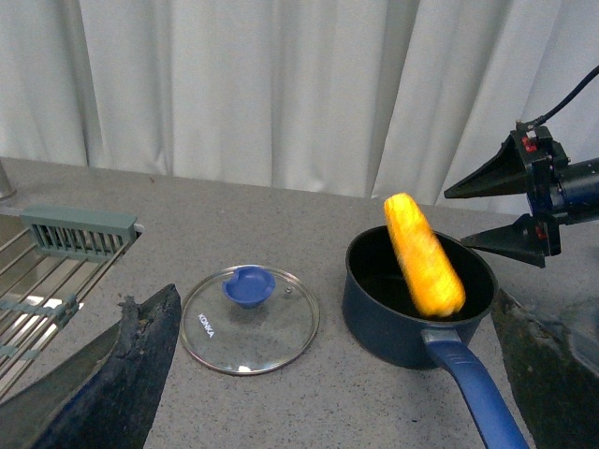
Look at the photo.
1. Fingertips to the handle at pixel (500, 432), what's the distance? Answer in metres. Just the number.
0.225
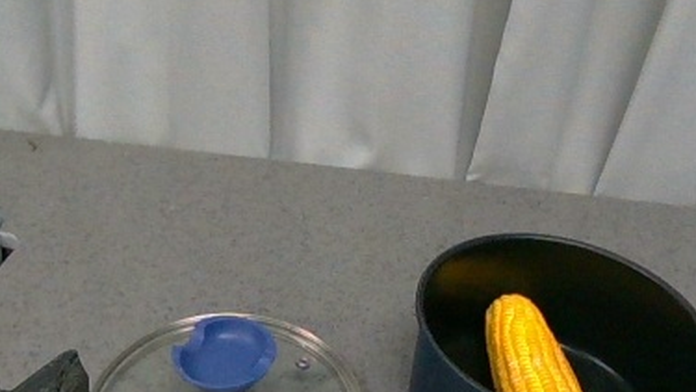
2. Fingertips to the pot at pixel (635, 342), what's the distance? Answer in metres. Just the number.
0.425
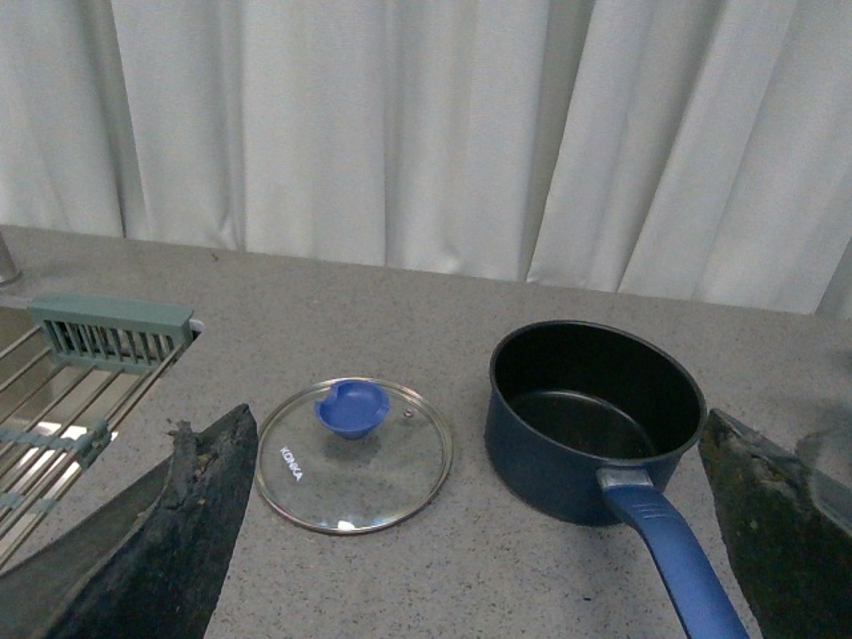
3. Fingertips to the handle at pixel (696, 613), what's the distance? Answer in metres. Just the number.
0.224
